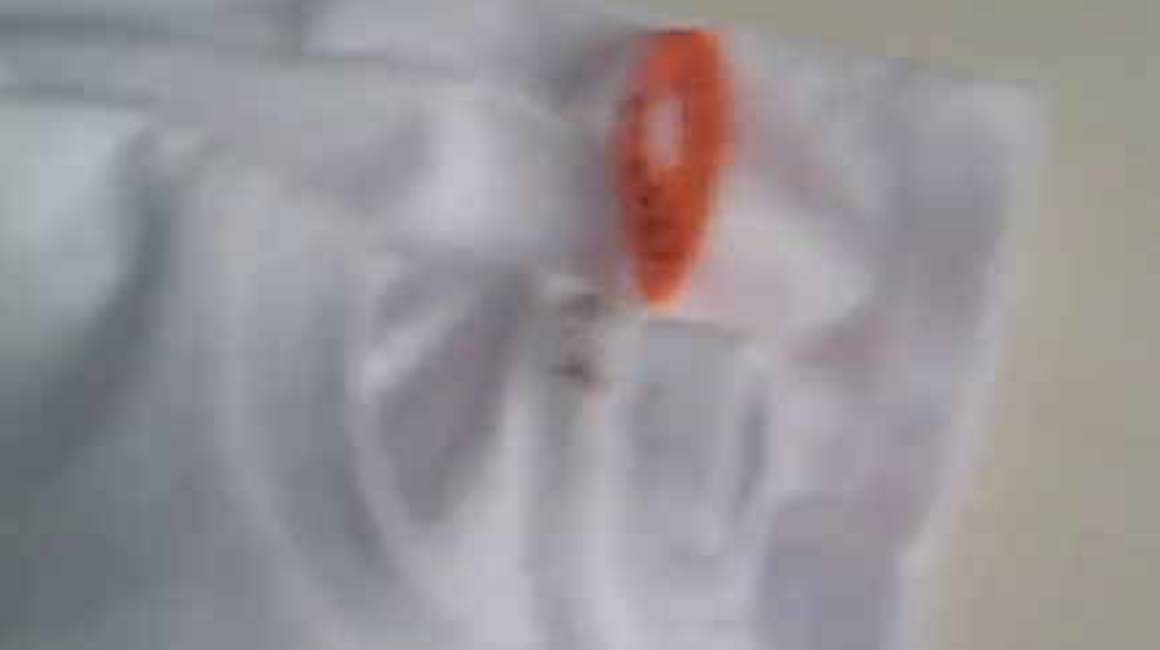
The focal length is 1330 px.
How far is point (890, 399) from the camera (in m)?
0.217
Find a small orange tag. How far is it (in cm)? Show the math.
Location: (676, 117)
Opposite edges: (649, 301), (688, 30)
Size in the image = √((688 − 649)² + (301 − 30)²) = 274 px
Physical size ≈ 4.5 cm
Depth = focal length × physical size ÷ size in the image = 1330 × 4.5 ÷ 274 = 21.8 cm
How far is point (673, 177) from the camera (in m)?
0.216
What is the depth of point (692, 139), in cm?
21.6
